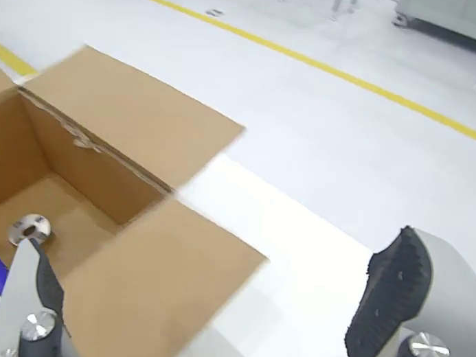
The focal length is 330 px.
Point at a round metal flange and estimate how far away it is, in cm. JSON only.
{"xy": [35, 226], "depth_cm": 46.1}
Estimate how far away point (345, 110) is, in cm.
185.1
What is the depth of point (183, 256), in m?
0.279
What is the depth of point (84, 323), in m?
0.246
